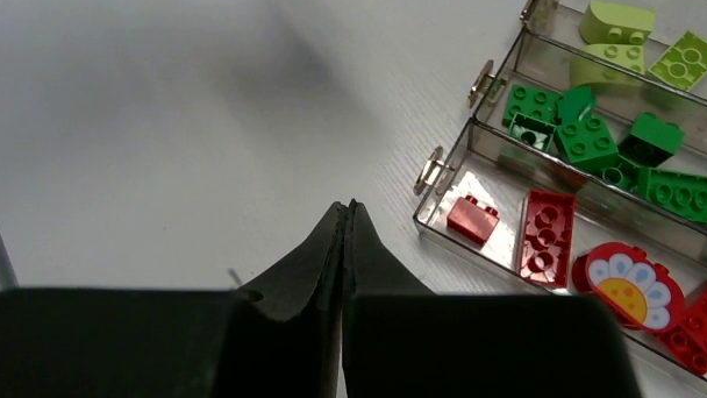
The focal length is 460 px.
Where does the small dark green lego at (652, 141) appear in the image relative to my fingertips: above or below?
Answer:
above
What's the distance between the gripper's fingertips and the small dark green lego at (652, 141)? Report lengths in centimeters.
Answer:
26.1
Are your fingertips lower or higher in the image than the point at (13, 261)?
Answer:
higher
